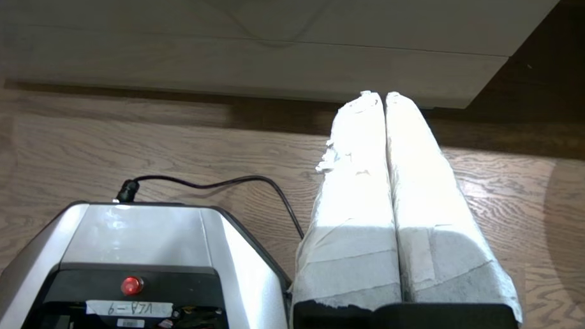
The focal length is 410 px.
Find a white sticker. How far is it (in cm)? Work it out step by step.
Pixel: (99, 307)
Endpoints: (86, 307), (171, 310)
Span in pixels = sqrt((171 - 86)**2 + (310 - 307)**2) = 85 px
Actual span ~ 12.7 cm
Distance from the camera = focal length * actual span / span in pixels = 410 * 12.7 / 85 = 61.3 cm
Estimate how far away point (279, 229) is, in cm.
86.9
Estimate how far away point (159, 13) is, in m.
0.56
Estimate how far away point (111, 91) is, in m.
0.95
